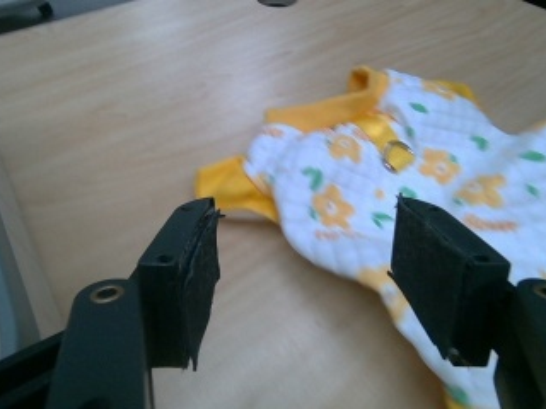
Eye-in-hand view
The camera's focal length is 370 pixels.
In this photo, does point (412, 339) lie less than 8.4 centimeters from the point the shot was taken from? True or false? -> False
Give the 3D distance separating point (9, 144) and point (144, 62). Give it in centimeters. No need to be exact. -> 14 centimeters
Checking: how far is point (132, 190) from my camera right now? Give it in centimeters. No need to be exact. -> 25 centimeters
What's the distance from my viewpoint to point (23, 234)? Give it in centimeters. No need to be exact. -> 19 centimeters
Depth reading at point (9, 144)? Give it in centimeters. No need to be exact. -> 27 centimeters
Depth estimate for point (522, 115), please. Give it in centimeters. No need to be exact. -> 31 centimeters
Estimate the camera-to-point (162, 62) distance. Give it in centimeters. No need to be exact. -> 34 centimeters
